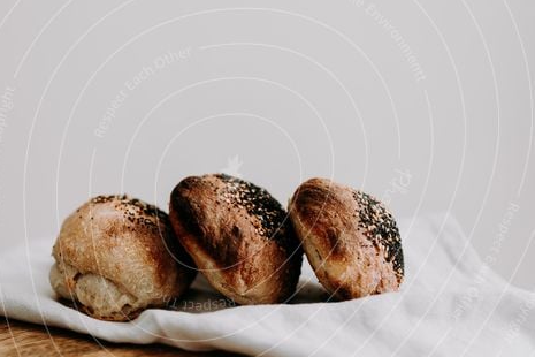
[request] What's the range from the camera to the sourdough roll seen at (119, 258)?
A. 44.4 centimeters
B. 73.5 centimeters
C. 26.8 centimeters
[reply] B. 73.5 centimeters
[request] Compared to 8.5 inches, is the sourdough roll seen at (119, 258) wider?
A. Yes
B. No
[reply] B. No
